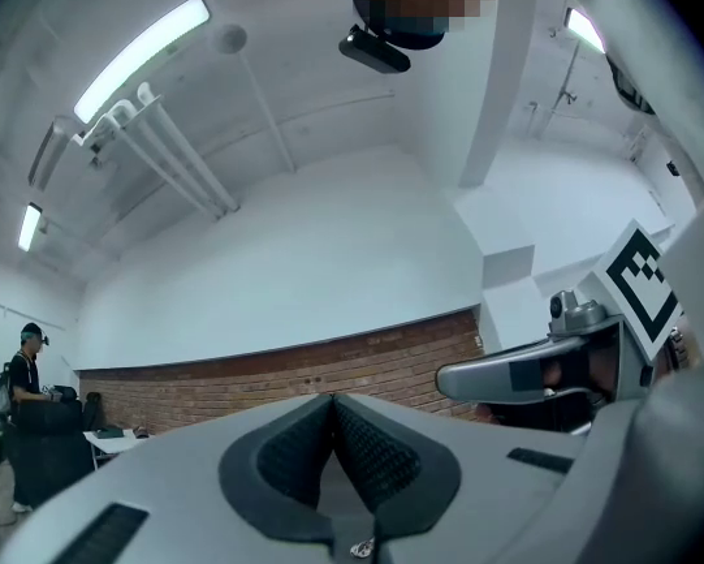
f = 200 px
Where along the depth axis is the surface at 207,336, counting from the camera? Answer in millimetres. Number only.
1402

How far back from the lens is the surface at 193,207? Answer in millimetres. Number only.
1944

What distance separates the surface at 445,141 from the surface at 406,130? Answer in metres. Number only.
0.732

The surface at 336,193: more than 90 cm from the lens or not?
yep

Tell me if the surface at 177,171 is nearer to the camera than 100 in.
yep

